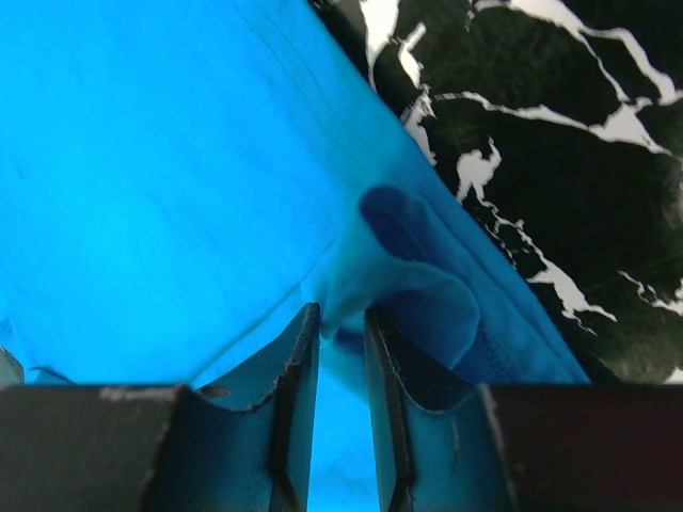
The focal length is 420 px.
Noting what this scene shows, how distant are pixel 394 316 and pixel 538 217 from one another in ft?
0.172

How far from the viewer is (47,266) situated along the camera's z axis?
32.1cm

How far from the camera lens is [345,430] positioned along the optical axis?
18.5 centimetres

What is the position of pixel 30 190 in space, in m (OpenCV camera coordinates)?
(-0.213, -0.047, 0.279)

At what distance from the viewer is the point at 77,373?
0.398 meters

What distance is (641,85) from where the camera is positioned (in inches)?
3.32

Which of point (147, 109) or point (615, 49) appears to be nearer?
point (615, 49)

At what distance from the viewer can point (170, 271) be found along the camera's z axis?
21.9 cm

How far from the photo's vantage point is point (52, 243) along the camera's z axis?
0.296m

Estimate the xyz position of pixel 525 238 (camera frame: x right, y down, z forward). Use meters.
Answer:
(0.048, -0.006, 0.110)

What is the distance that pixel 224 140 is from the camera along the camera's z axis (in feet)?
0.509

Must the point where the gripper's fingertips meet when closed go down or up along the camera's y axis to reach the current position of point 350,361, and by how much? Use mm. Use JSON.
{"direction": "down", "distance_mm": 19}

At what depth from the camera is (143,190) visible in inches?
7.91

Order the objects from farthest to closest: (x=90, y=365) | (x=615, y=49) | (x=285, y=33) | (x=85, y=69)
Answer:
(x=90, y=365), (x=85, y=69), (x=285, y=33), (x=615, y=49)

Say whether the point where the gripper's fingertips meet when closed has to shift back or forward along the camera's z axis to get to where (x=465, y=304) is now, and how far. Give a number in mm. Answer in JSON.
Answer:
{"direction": "back", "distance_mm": 26}

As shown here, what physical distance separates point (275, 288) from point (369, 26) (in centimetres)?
10.4

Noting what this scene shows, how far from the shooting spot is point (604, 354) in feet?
0.365

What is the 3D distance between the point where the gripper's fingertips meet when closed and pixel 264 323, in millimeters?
55

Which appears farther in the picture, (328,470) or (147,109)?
(328,470)

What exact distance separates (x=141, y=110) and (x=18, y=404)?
0.172 meters

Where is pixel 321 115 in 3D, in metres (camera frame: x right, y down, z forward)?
(-0.007, -0.044, 0.126)

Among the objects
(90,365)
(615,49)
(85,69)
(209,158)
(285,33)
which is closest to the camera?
(615,49)

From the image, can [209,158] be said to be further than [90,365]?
No

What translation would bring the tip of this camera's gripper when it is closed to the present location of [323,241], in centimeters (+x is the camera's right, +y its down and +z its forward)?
(-0.6, -2.6, -0.2)

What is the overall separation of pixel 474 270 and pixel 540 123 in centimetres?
4.2

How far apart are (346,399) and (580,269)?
10.8 centimetres

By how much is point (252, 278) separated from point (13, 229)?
271mm
